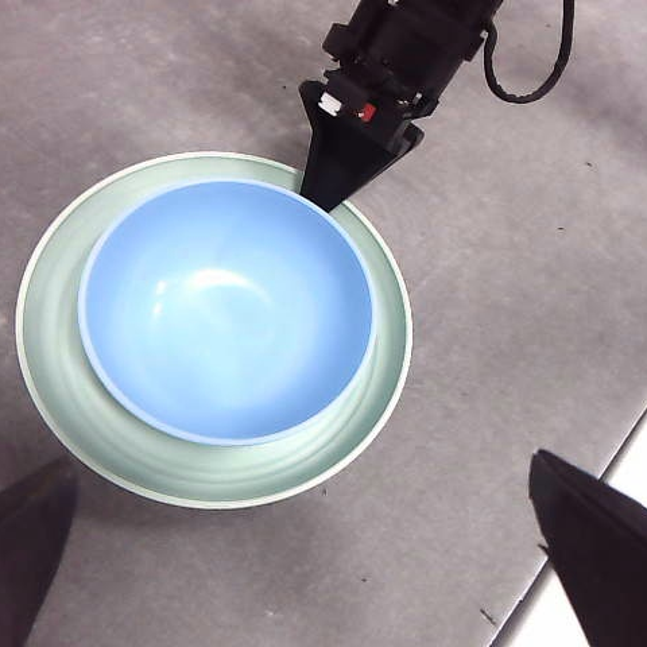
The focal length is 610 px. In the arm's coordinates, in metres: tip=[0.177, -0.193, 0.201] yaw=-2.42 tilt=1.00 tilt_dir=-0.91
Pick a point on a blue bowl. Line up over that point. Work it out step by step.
Blue bowl: at (225, 320)
Spot straight below the gripper: (269, 640)
Offset right in the image ≈ -0.030 m
Offset up in the image ≈ 0.148 m
Image right, in the arm's axes = (cos(yaw), sin(yaw)) = (cos(-2.42), sin(-2.42)) = (-0.751, -0.661)
Image up, in the arm's axes = (-sin(yaw), cos(yaw)) = (0.661, -0.751)
Move = offset right × image right + offset up × image up = -0.030 × (-0.751, -0.661) + 0.148 × (0.661, -0.751) = (0.120, -0.091) m
Target = tip + move = (0.177, -0.193) + (0.120, -0.091) = (0.297, -0.284) m
Length of the move = √(0.120² + (-0.091)²) = 0.151 m
Lined up before the move (within 0.02 m)? 0.151 ≥ 0.02, so no
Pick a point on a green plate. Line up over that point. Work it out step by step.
Green plate: at (163, 468)
Spot straight below the gripper: (269, 640)
Offset right in the image ≈ -0.050 m
Offset up in the image ≈ 0.060 m
Image right, in the arm's axes = (cos(yaw), sin(yaw)) = (cos(-2.42), sin(-2.42)) = (-0.751, -0.661)
Image up, in the arm's axes = (-sin(yaw), cos(yaw)) = (0.661, -0.751)
Move = offset right × image right + offset up × image up = -0.050 × (-0.751, -0.661) + 0.060 × (0.661, -0.751) = (0.077, -0.012) m
Target = tip + move = (0.177, -0.193) + (0.077, -0.012) = (0.254, -0.205) m
Length of the move = √(0.077² + (-0.012)²) = 0.078 m
Lined up before the move (within 0.02 m)? 0.078 ≥ 0.02, so no
